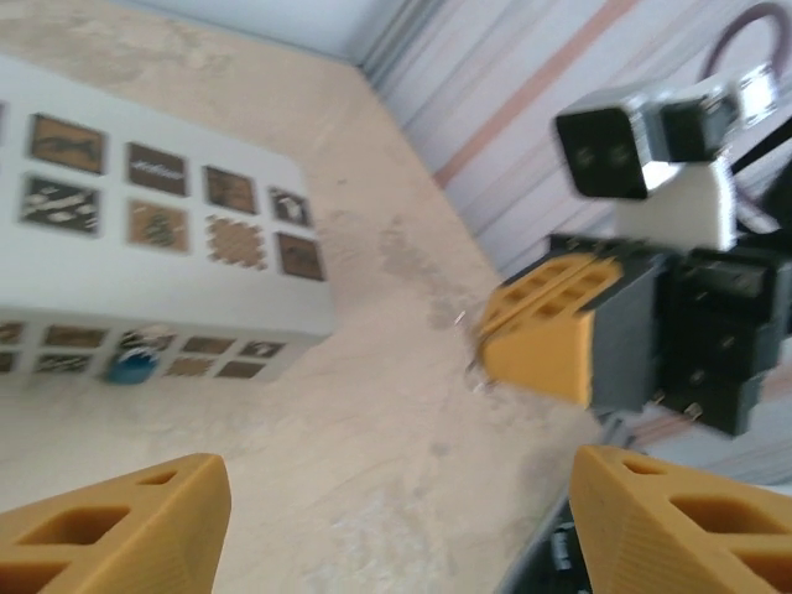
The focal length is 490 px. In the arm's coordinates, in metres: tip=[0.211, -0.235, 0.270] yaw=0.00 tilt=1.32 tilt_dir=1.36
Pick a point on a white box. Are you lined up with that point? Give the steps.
White box: pixel (161, 292)
Where the gripper would land if lowered vertically: below the image
Offset right in the image ≈ -0.046 m
Offset up in the image ≈ 0.155 m
Image right, in the arm's axes = (cos(yaw), sin(yaw)) = (cos(0.00), sin(0.00)) = (1.000, 0.000)
Image up, in the arm's axes = (-sin(yaw), cos(yaw)) = (0.000, 1.000)
Move = offset right · image right + offset up · image up = -0.046 · (1.000, 0.000) + 0.155 · (0.000, 1.000) = (-0.046, 0.155) m
New position = tip + move = (0.211, -0.235) + (-0.046, 0.155) = (0.165, -0.080) m
Length of the move = √((-0.046)² + 0.155²) = 0.162 m
Lined up (within 0.02 m)? 0.162 ≥ 0.02, so no
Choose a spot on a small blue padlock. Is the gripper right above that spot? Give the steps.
Small blue padlock: pixel (128, 361)
Where the gripper would land if lowered vertically: below the image
Offset right in the image ≈ -0.043 m
Offset up in the image ≈ 0.136 m
Image right, in the arm's axes = (cos(yaw), sin(yaw)) = (cos(0.00), sin(0.00)) = (1.000, 0.000)
Image up, in the arm's axes = (-sin(yaw), cos(yaw)) = (0.000, 1.000)
Move = offset right · image right + offset up · image up = -0.043 · (1.000, 0.000) + 0.136 · (0.000, 1.000) = (-0.043, 0.136) m
New position = tip + move = (0.211, -0.235) + (-0.043, 0.136) = (0.168, -0.099) m
Length of the move = √((-0.043)² + 0.136²) = 0.143 m
Lined up (within 0.02 m)? 0.143 ≥ 0.02, so no
